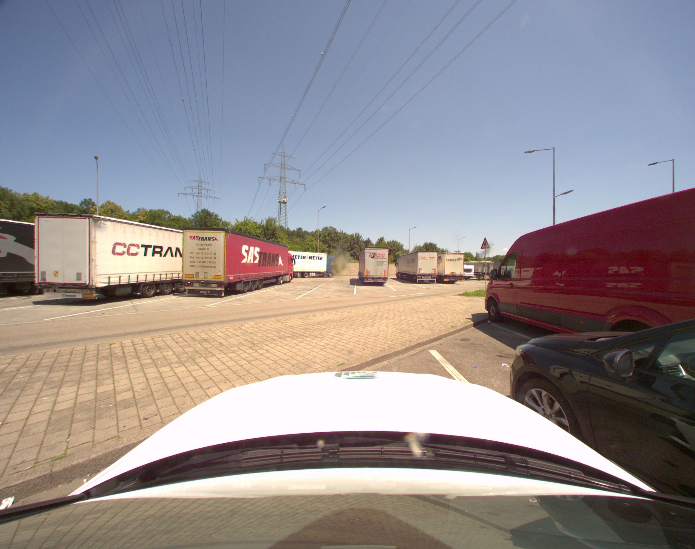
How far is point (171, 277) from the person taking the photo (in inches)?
641

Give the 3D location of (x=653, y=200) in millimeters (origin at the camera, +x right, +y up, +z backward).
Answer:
(4085, 971, -3530)

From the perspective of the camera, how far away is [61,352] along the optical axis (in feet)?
14.9

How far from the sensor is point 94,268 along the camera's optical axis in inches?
455

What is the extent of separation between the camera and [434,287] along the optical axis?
26.9 metres

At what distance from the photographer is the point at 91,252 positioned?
449 inches

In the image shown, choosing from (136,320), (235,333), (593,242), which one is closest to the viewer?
(593,242)

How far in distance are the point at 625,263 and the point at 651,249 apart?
39 cm

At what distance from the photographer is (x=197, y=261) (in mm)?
15042

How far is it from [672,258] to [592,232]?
4.36ft

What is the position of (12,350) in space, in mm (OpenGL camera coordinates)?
(-6738, -1516, -5152)

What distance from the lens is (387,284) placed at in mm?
30936

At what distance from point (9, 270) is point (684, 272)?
948 inches

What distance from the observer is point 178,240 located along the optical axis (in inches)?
663

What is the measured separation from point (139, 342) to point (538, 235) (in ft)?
29.0

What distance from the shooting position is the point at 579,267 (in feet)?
15.3

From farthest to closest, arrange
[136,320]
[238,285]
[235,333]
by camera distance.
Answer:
[238,285]
[136,320]
[235,333]

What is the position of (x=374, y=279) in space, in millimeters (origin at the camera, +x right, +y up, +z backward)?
(2265, -686, -27008)

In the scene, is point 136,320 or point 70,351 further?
point 136,320

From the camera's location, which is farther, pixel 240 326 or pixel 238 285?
pixel 238 285

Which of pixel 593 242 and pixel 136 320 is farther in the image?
pixel 136 320

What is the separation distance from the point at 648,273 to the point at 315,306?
32.6ft

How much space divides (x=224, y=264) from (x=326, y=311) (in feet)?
28.5
